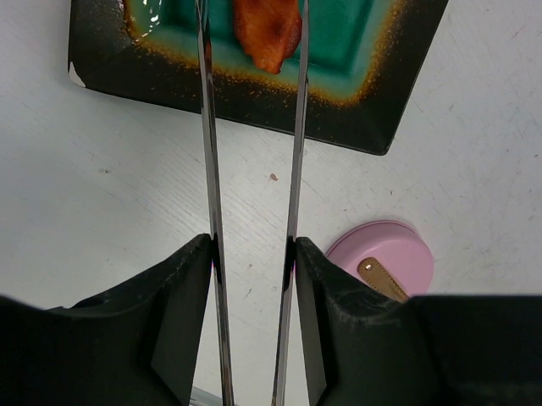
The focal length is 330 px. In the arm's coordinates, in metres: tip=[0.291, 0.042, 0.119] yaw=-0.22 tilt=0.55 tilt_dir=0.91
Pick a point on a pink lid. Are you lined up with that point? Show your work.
Pink lid: pixel (390, 241)
Spot straight below the gripper: (221, 175)
Gap right in the image ≈ 0.135 m
Gap up in the image ≈ -0.060 m
Image right, in the arm's axes = (cos(yaw), sin(yaw)) = (cos(-0.22), sin(-0.22)) = (0.976, -0.218)
Image up, in the arm's axes = (-sin(yaw), cos(yaw)) = (0.218, 0.976)
Move = gap right × image right + gap up × image up = 0.135 × (0.976, -0.218) + (-0.060) × (0.218, 0.976) = (0.119, -0.088) m
New position = tip + move = (0.291, 0.042) + (0.119, -0.088) = (0.410, -0.046) m
Length of the move = √(0.119² + (-0.088)²) = 0.148 m
Lined up (within 0.02 m)? 0.148 ≥ 0.02, so no
